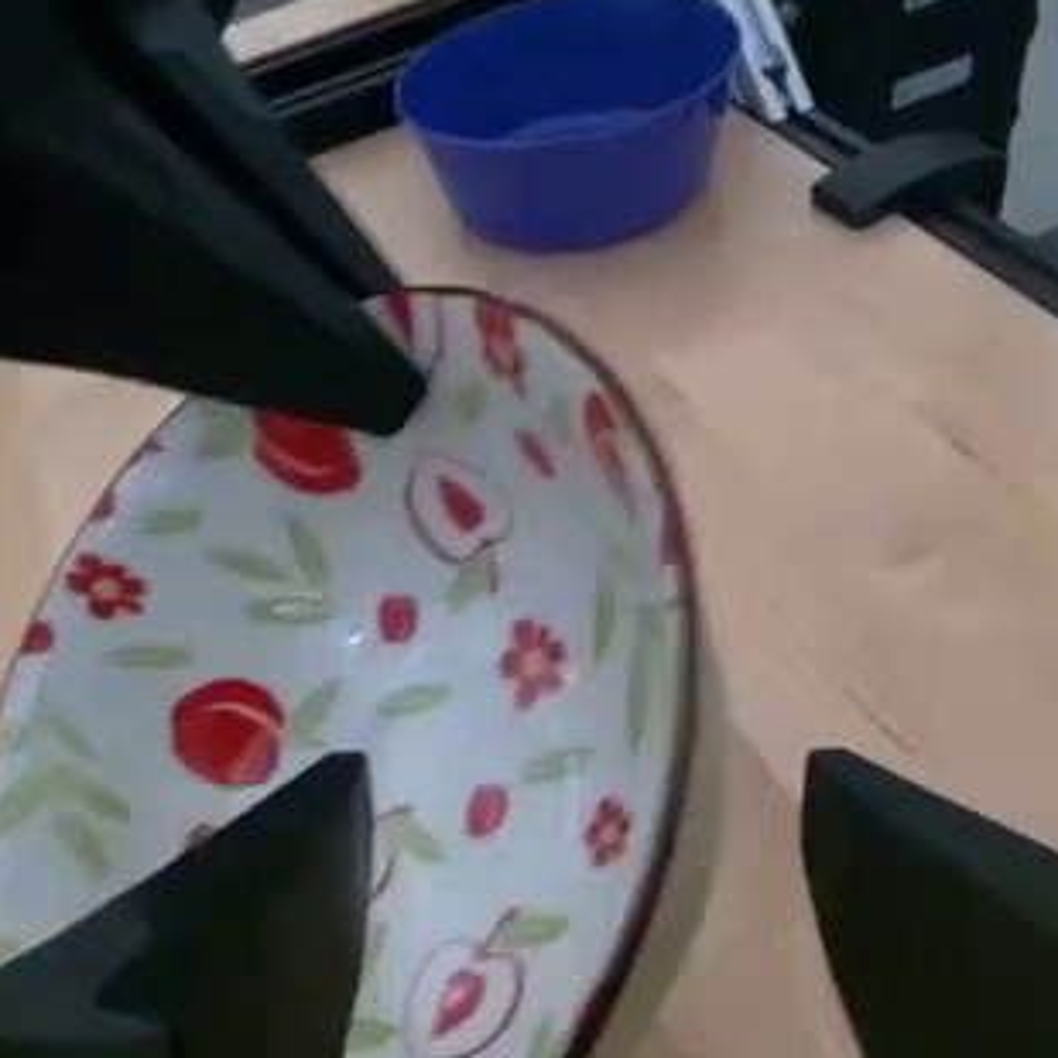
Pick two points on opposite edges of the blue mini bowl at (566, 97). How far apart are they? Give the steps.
Actual size ≈ 11.0 cm
Edge pixels: (405, 121), (717, 121)
Size in pixels = 717 - 405 = 312 px
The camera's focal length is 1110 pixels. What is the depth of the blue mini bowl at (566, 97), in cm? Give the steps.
Distance from the camera = focal length · actual size / size in pixels = 1110 · 11.0 / 312 = 39.1 cm
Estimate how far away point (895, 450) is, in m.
0.294
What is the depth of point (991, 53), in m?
0.547
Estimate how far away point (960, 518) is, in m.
0.273
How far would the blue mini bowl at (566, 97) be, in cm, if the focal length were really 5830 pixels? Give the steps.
Distance from the camera = focal length · actual size / size in pixels = 5830 · 11.0 / 312 = 205.5 cm
